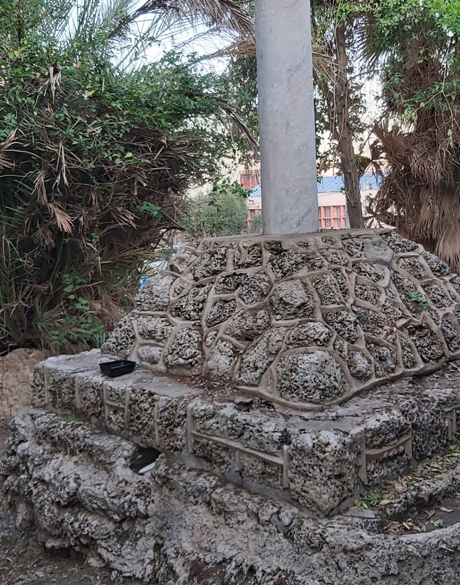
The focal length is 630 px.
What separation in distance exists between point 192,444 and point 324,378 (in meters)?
0.80

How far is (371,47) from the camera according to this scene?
350 inches

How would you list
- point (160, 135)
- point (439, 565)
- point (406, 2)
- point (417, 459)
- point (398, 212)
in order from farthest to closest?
1. point (398, 212)
2. point (406, 2)
3. point (160, 135)
4. point (417, 459)
5. point (439, 565)

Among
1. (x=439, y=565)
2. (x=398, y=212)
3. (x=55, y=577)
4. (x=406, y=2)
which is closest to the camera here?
(x=439, y=565)

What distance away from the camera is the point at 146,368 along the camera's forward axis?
405 cm

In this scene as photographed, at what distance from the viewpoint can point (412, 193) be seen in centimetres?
900

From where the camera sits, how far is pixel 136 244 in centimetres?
709

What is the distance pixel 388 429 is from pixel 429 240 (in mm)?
6530

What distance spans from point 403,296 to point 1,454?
3474 mm

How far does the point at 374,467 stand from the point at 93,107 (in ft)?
14.6

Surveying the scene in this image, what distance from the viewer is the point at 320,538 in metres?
2.66

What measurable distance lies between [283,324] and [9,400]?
4.21 meters

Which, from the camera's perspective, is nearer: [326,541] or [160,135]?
[326,541]

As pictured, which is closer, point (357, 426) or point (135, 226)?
point (357, 426)

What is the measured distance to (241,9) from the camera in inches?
255

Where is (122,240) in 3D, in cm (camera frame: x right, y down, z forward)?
(-118, -58, 703)

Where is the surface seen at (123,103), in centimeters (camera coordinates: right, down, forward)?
(-102, -180, 601)

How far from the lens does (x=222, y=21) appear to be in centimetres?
656

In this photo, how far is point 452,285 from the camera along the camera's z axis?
4173mm

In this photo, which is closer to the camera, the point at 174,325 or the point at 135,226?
the point at 174,325

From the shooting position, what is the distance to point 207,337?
12.5 ft

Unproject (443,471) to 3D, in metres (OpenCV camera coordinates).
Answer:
(1.03, 0.86, 3.04)

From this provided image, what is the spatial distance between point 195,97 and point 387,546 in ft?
17.1
